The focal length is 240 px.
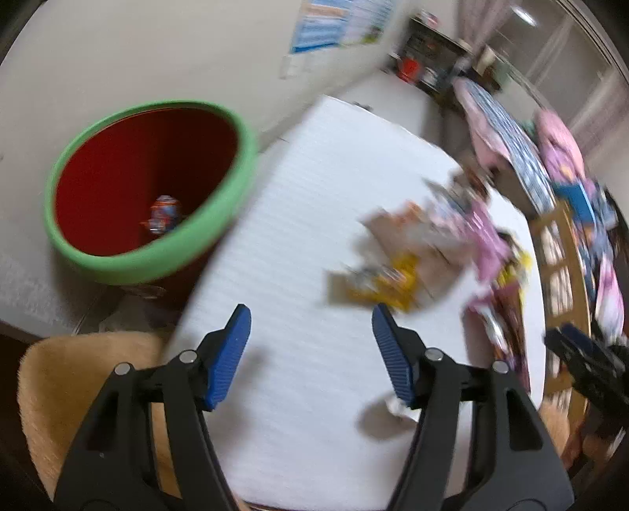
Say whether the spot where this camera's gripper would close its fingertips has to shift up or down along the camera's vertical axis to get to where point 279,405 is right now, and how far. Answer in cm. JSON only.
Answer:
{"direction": "down", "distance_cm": 8.2}

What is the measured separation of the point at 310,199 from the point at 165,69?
1.258 ft

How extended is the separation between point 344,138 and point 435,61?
267.0 cm

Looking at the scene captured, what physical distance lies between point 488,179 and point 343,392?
0.32 metres

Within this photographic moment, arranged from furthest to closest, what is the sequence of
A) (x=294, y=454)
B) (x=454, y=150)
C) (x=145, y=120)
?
1. (x=454, y=150)
2. (x=145, y=120)
3. (x=294, y=454)

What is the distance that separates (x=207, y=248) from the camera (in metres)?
0.19

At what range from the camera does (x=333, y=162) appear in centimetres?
28.3

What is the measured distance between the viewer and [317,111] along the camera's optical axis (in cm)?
33.2

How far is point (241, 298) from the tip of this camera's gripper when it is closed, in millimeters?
75

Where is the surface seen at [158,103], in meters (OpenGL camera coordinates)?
(-0.206, 0.191, -0.230)

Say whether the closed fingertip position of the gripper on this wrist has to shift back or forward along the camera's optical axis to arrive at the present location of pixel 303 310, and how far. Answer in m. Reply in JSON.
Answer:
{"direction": "forward", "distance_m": 0.060}

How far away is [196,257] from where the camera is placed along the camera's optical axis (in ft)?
0.60

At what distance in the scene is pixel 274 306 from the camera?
18.6 cm

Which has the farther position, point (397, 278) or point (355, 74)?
point (355, 74)

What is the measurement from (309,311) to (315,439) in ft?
0.35

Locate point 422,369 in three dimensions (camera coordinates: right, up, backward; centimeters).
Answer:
(3.8, -4.3, -7.0)

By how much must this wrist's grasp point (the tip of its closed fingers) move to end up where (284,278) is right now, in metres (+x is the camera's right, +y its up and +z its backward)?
(-0.024, 0.009, -0.069)

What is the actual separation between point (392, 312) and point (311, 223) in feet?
0.38

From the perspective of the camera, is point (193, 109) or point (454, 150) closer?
point (193, 109)

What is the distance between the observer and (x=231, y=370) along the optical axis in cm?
8.5

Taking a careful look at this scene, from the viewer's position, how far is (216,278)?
0.18m

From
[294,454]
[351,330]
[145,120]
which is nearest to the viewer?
[294,454]

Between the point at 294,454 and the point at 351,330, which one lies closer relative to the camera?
the point at 294,454

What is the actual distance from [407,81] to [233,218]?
266.3 centimetres

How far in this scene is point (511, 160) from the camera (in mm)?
515

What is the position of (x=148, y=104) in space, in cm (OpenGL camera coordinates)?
(-21.9, 19.1, -22.4)

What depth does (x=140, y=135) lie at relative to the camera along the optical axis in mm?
246
